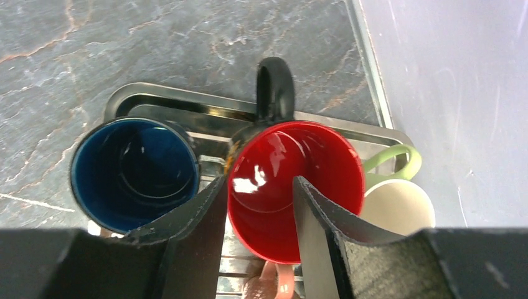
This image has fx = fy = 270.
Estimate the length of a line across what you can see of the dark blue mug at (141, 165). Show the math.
Physical size ≈ 8.6 cm
Edge pixels: (75, 198), (188, 142)
Apparent size = √((188 − 75)² + (198 − 142)²) = 126 px
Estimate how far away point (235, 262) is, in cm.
30.3
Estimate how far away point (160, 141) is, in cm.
26.8
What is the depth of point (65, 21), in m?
0.249
